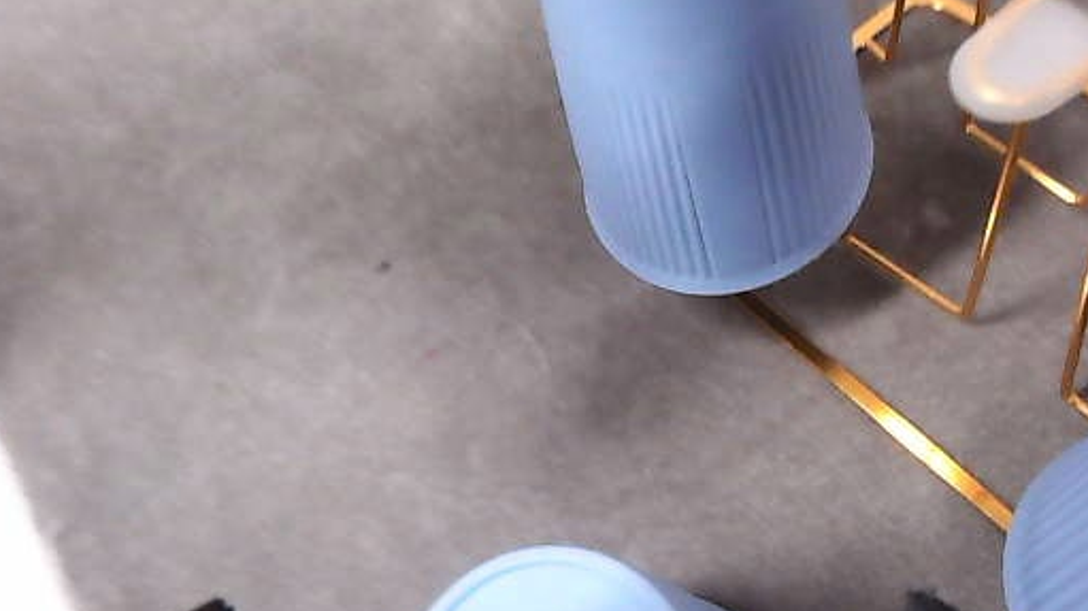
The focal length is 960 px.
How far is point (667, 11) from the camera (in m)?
0.184
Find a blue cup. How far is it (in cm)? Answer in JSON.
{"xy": [695, 11], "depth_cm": 18.4}
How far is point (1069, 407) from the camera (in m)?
0.270
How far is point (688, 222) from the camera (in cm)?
23.9
